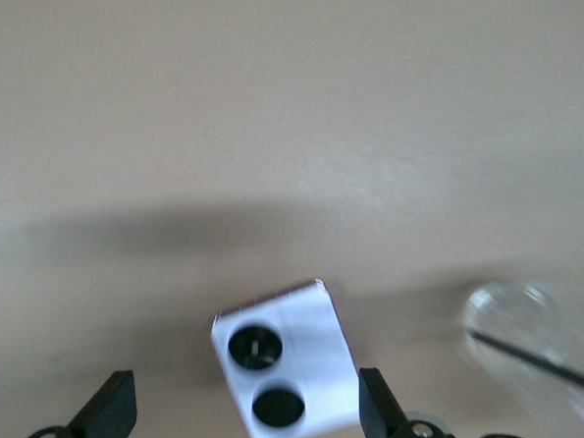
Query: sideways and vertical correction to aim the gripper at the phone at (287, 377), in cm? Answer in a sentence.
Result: Move 2 cm right and 3 cm down.
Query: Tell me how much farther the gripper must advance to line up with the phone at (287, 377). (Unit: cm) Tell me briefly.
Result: About 6 cm along the axis.
